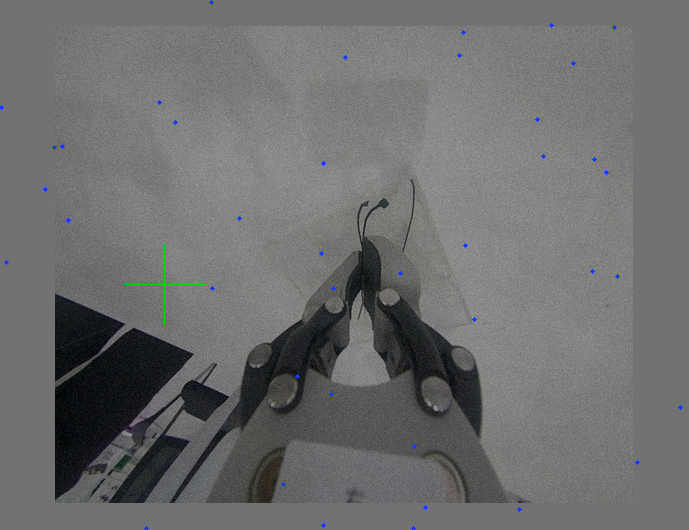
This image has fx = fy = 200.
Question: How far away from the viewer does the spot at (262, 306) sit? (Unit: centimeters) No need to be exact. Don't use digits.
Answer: Twenty-one centimetres

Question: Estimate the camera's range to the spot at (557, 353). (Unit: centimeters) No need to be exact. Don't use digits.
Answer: Seventeen centimetres

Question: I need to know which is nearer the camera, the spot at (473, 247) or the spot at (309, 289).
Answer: The spot at (473, 247)

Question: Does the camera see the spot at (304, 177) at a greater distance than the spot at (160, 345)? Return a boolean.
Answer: False

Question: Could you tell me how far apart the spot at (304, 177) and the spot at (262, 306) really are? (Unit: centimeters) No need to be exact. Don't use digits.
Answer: Fourteen centimetres

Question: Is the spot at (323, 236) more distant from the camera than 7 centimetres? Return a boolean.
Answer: True

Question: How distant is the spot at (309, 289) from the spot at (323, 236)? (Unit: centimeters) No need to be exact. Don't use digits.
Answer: Six centimetres

